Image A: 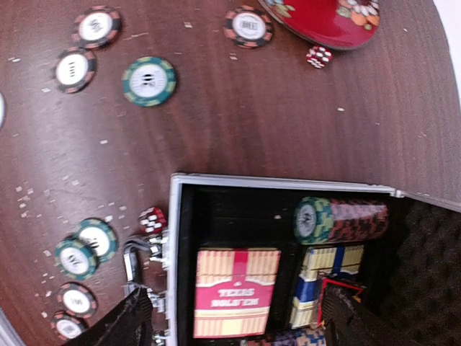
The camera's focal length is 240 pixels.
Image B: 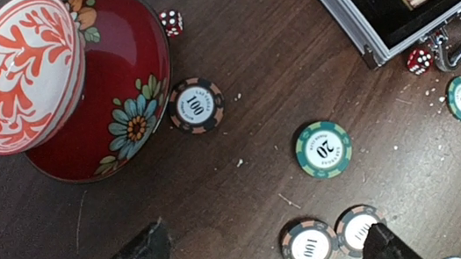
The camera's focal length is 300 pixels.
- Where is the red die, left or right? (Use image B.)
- Right.
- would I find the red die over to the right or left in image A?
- Right.
